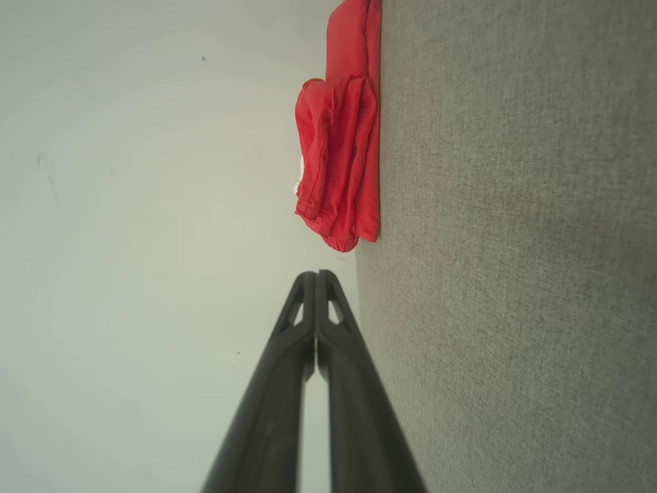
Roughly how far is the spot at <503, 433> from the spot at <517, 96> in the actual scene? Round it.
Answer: Approximately 16 centimeters.
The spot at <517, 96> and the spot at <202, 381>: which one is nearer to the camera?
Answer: The spot at <517, 96>.
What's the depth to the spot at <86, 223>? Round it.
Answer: Approximately 54 centimeters.
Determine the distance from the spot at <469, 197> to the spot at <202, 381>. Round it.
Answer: Approximately 69 centimeters.
